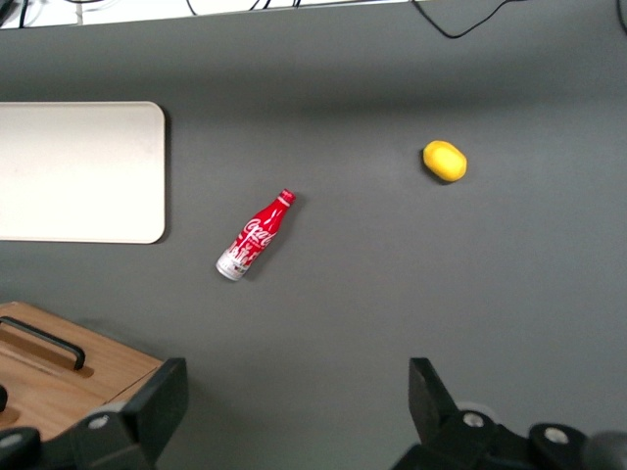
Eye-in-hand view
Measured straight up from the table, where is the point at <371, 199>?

around 0 mm

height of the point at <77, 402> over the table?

around 194 mm

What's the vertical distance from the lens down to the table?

around 697 mm

